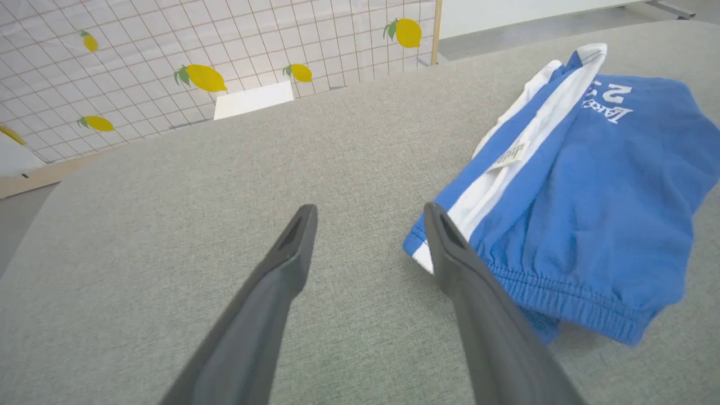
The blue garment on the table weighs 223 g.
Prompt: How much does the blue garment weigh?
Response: 223 g

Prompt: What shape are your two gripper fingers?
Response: They are long and narrow, tapering toward the tips.

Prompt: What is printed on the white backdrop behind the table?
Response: Yellow lemons on a grid

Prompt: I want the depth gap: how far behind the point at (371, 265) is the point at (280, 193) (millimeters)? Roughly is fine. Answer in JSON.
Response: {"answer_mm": 51}

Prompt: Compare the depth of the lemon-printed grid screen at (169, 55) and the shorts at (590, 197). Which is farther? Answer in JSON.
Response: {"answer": "lemon-printed grid screen"}

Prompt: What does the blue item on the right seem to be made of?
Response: Soft fabric

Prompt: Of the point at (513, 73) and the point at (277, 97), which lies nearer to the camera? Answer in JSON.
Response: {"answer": "point at (513, 73)"}

